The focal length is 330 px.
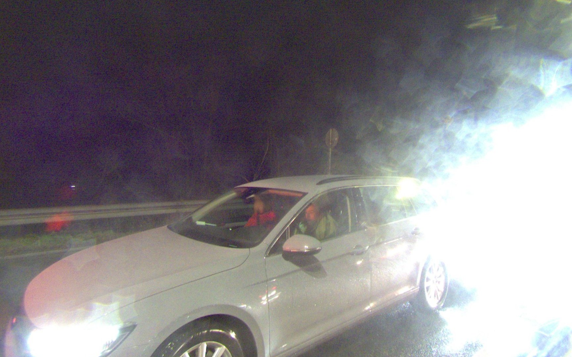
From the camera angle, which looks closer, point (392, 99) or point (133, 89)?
point (133, 89)

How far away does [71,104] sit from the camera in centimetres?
1352

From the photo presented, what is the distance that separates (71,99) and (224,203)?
44.2ft

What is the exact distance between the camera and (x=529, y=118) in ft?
121

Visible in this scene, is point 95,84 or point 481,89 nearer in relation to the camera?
point 95,84

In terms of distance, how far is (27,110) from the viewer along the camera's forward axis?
20844mm

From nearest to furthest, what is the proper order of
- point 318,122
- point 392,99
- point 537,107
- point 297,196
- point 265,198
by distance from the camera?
point 297,196 → point 265,198 → point 318,122 → point 392,99 → point 537,107

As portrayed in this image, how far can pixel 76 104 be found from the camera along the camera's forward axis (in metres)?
13.8

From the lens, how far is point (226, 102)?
18.4 meters

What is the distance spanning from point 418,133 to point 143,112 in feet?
75.7

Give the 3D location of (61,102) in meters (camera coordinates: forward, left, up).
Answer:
(13.48, 9.34, 3.04)

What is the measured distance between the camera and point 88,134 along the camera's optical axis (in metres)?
13.5

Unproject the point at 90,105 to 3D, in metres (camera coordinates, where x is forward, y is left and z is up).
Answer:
(14.18, 8.59, 3.07)

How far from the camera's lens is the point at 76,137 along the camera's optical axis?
39.2 feet

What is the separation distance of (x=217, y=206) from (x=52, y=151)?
6067cm

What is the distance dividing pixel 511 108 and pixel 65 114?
138 ft

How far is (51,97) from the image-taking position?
501 inches

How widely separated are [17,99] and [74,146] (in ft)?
34.3

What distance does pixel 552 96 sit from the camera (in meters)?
34.7

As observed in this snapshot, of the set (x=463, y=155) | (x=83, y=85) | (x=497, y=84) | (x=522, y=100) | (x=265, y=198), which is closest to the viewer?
(x=265, y=198)

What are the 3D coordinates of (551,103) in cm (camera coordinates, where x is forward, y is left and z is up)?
(3548, -2859, 776)

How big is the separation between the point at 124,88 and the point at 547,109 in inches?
1567

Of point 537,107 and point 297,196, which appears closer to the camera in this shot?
point 297,196
